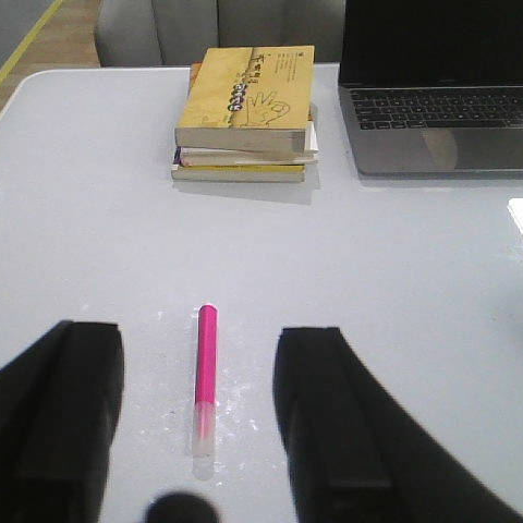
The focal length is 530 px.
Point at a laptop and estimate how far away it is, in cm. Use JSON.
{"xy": [445, 78], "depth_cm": 74.4}
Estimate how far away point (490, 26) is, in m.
0.703
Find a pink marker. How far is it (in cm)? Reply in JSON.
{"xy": [205, 392], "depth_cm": 40.1}
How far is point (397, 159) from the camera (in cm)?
62.1
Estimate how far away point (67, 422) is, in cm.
8.4
